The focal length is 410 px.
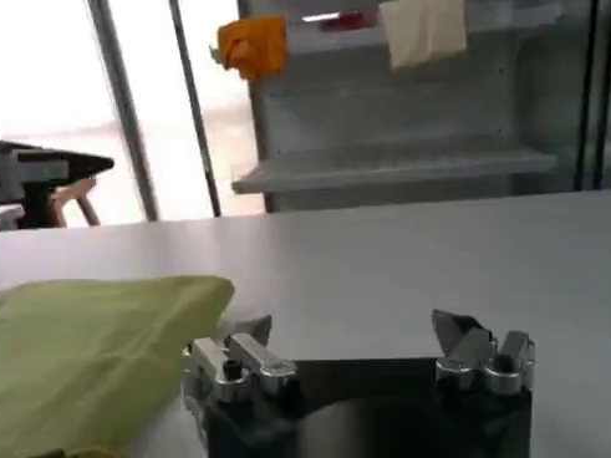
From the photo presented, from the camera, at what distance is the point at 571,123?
3.170ft

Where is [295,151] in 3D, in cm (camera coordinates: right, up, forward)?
(-3.2, 28.8, 155.0)

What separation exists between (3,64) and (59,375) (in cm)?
225.2

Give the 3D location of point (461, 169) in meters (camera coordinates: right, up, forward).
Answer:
(0.421, 0.160, 1.081)

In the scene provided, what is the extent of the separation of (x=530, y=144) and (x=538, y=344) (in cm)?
112.0

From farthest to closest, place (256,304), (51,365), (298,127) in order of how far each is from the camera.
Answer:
1. (298,127)
2. (256,304)
3. (51,365)

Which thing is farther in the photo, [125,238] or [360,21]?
[360,21]

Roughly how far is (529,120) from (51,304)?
138.5 centimetres

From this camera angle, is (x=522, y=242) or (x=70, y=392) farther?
(x=522, y=242)

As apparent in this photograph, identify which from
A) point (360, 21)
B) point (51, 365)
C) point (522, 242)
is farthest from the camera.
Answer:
point (360, 21)

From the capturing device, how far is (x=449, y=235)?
473mm

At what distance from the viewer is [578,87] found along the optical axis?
2.995ft

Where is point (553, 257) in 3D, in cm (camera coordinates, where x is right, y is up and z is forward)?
(24.7, -2.8, 38.7)

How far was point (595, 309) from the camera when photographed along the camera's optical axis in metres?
0.295

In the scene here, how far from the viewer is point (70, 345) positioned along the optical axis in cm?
32.3

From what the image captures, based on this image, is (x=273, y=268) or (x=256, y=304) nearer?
(x=256, y=304)

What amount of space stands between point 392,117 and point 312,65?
0.329 meters

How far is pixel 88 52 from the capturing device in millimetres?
1891

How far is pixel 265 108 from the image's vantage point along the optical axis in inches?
60.19

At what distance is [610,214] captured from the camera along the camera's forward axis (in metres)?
0.465

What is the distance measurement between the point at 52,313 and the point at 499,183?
54.40 inches

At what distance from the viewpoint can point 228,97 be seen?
1766 mm

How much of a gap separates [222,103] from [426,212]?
141.5 cm
